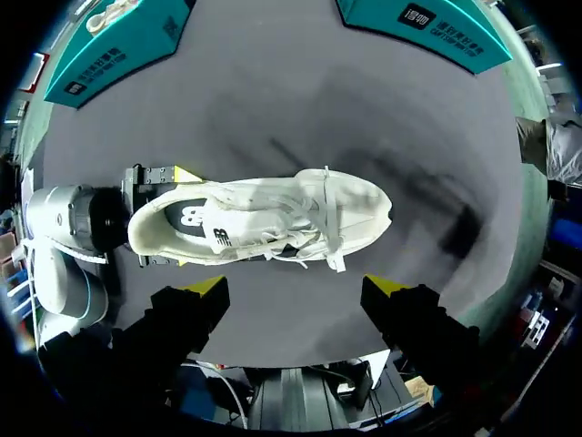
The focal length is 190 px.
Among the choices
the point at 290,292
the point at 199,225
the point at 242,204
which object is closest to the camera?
the point at 242,204

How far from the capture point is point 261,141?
237mm

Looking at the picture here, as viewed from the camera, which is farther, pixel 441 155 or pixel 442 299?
pixel 442 299

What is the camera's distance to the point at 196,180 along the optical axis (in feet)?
0.693

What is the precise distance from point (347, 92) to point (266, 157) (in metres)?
0.148

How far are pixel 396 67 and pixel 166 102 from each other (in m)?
0.375

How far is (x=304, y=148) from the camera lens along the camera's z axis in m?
0.240

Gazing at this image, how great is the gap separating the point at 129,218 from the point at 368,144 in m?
0.328

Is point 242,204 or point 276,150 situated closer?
point 242,204

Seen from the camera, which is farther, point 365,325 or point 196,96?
point 365,325

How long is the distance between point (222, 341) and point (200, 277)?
147mm

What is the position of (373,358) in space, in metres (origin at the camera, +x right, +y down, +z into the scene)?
(0.319, 0.609, 0.563)

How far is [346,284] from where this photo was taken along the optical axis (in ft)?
0.885

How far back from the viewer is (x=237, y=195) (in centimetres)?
17.0

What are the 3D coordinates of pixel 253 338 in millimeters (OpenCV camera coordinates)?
(-74, 229, 281)

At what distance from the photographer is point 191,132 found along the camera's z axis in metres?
0.229

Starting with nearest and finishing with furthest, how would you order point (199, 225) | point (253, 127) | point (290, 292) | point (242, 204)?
point (242, 204), point (199, 225), point (253, 127), point (290, 292)

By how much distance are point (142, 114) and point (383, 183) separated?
0.401 meters

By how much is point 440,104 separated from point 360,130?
187mm

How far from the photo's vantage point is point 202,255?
0.179 metres

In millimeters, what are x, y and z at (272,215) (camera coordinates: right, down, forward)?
(-21, 6, 176)

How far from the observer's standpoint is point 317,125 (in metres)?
0.236

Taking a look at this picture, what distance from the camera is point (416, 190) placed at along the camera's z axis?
0.253 m
